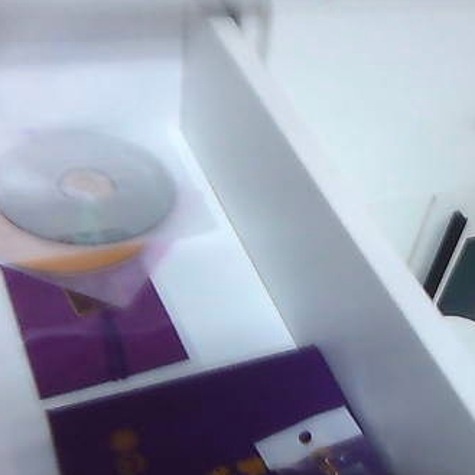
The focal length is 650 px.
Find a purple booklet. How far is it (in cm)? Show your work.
Pixel: (84, 341)
Opposite edges: (22, 335), (156, 294)
Size in pixels = √((156 - 22)² + (335 - 294)²) = 140 px
Actual size ≈ 8.1 cm
Depth = focal length · actual size / size in pixels = 650 · 8.1 / 140 = 37.6 cm
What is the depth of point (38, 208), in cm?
44.8
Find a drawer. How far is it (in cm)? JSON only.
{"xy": [290, 269], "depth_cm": 39.8}
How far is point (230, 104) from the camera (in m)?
0.430
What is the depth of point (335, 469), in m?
0.329
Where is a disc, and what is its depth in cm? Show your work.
Pixel: (72, 186)
Opposite edges: (80, 132), (80, 244)
Size in pixels = 244 - 132 = 112 px
Actual size ≈ 7.7 cm
Depth = focal length · actual size / size in pixels = 650 · 7.7 / 112 = 44.7 cm
